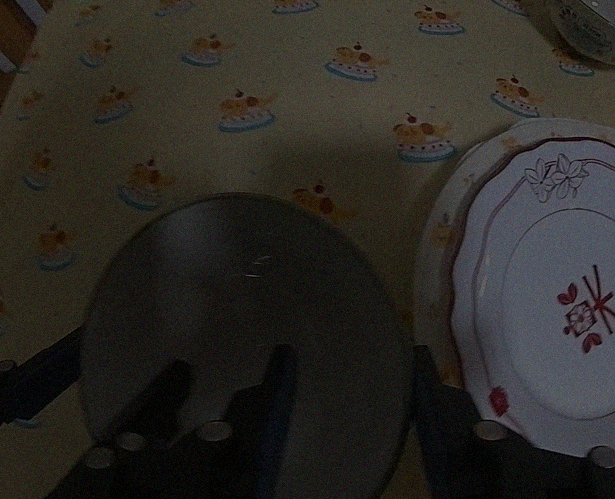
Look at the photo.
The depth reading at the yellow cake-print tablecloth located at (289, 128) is 23.9 centimetres.
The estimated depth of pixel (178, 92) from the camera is 26.0 centimetres.
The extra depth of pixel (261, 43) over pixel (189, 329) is 11.3 centimetres.
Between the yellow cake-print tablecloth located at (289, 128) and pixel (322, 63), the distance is 5.9 centimetres.
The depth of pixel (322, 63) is 25.2 centimetres.
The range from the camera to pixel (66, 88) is 28.1 centimetres.
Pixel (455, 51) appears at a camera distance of 24.5 centimetres.
